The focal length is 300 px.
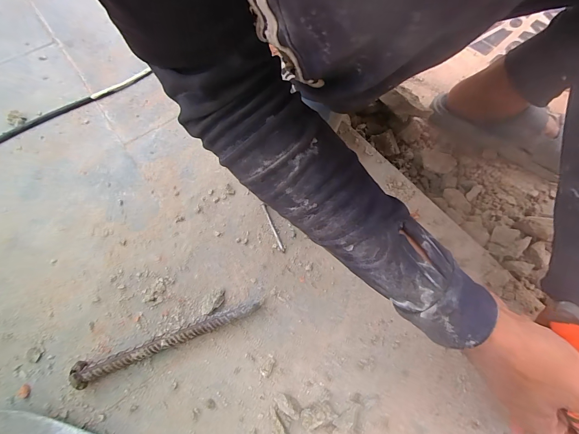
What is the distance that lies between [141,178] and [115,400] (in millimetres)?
270

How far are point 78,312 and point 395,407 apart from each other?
363 mm

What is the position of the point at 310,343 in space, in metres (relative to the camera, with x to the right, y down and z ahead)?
(0.024, 0.140, 0.330)

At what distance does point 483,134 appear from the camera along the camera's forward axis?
490 millimetres

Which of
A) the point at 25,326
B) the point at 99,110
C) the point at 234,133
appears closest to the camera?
the point at 234,133

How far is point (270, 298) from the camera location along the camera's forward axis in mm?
350

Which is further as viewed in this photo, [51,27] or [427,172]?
[51,27]

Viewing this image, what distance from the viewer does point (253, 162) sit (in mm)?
193

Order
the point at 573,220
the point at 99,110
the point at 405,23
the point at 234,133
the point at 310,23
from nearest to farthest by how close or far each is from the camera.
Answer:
the point at 405,23 < the point at 310,23 < the point at 234,133 < the point at 573,220 < the point at 99,110

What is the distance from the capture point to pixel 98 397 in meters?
0.31

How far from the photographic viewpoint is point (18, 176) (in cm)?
41.6

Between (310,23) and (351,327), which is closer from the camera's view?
(310,23)

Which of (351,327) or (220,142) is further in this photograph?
(351,327)

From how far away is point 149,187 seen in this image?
1.359 ft

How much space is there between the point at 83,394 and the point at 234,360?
156 mm

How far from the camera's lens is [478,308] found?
195 millimetres

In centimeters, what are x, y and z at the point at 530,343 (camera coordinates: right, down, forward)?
(15.0, 7.9, 18.6)

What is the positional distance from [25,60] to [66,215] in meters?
0.35

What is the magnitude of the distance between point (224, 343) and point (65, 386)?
16.7cm

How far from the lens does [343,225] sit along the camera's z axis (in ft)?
0.65

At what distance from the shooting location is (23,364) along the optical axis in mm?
320

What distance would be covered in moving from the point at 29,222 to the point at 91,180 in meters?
0.09

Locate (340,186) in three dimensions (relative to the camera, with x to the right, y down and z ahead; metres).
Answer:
(0.034, -0.021, 0.199)
